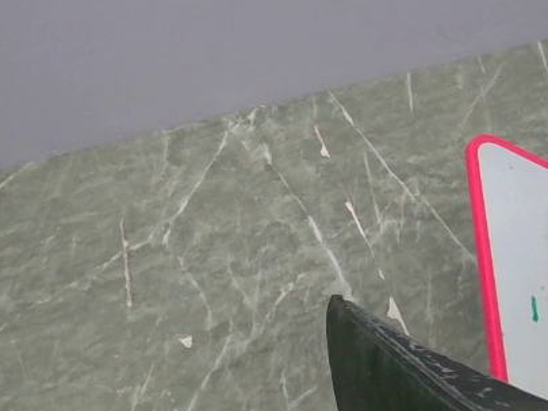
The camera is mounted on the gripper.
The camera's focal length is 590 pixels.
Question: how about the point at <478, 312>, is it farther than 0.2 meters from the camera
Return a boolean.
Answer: true

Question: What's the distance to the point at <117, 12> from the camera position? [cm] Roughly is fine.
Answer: 55 centimeters

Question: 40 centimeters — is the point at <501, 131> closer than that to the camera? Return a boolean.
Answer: false

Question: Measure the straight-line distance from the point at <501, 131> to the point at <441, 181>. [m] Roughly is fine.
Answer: 0.09 meters

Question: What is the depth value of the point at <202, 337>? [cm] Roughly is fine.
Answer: 50 centimeters

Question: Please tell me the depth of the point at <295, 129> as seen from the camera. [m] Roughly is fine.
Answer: 0.66 meters

